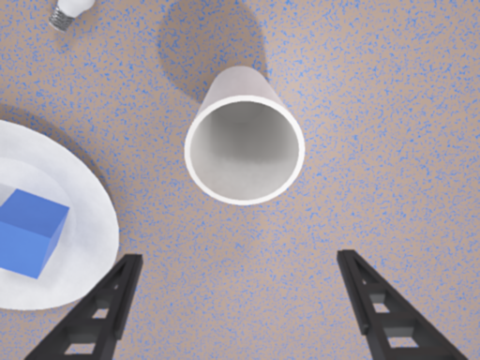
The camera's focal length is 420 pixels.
To bring the tool in line with the plate at pixel 81,228, nudge it left.
The jaws are nearer to one of the cup at pixel 243,140 and the bulb at pixel 67,12, namely the cup.
The horizontal offset in the image from the tool tip to the cube at pixel 29,232 is 0.17m left.
To bring the jaws onto pixel 13,266 vertically in the wrist view, the gripper should travel 0.14m down.
To be level with the cube at pixel 29,232, the gripper must still advance 0.16m.
